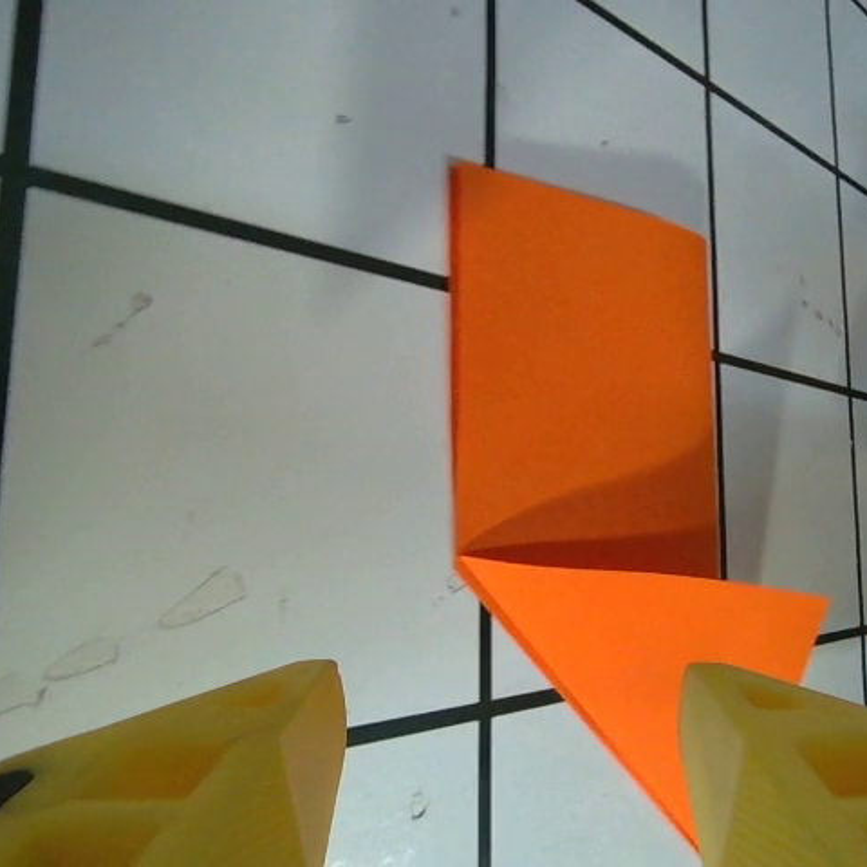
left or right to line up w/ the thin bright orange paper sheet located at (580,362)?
To bring the tool in line with the thin bright orange paper sheet located at (580,362), nudge it right.
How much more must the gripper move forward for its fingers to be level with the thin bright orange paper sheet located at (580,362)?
The axial distance from the jaws to the thin bright orange paper sheet located at (580,362) is 4.6 inches.
